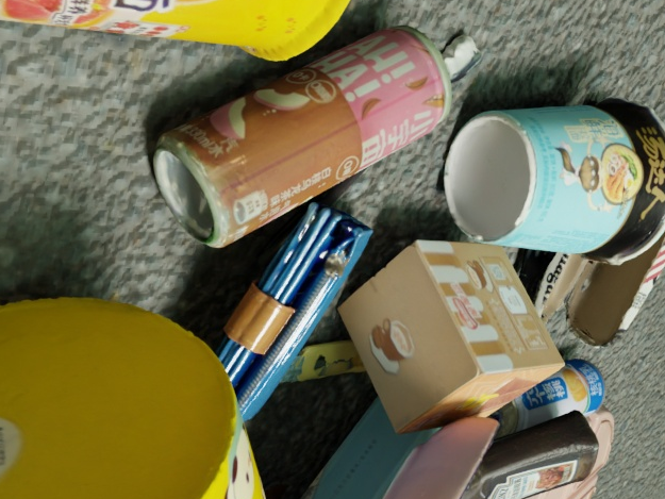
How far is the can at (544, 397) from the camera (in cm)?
82.8
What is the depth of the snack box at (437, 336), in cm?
61.3
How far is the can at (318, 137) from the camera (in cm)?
47.6
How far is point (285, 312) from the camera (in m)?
0.51
